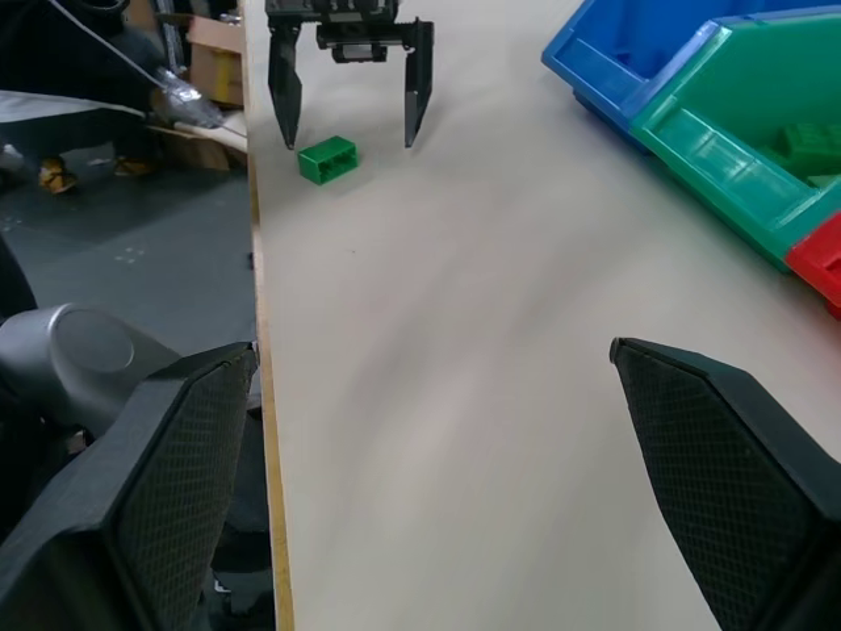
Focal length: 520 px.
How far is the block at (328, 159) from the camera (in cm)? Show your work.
Actual span: about 3.7 cm
Endpoints: (300, 172), (357, 148)
Apparent span = sqrt((357 - 300)^2 + (172 - 148)^2) = 62 px
Distance = focal length * actual span / apparent span = 520 * 3.7 / 62 = 31.0 cm
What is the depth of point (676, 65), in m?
0.275
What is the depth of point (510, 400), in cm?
19.9
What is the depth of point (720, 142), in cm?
25.2
